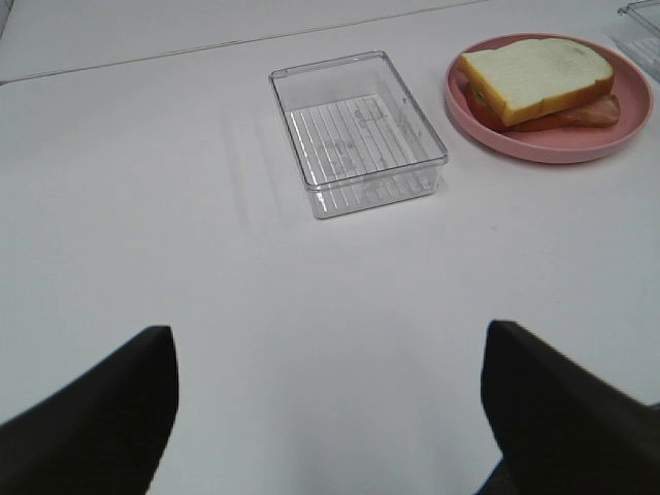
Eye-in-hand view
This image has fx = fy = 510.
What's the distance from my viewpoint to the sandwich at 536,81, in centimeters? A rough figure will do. roughly 52 cm
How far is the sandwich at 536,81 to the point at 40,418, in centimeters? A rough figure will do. roughly 54 cm
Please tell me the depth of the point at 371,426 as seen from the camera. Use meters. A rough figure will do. roughly 0.35 m
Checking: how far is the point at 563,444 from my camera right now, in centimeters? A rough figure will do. roughly 9 cm
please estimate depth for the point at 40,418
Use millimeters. roughly 79 mm
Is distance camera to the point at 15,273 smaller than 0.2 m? no
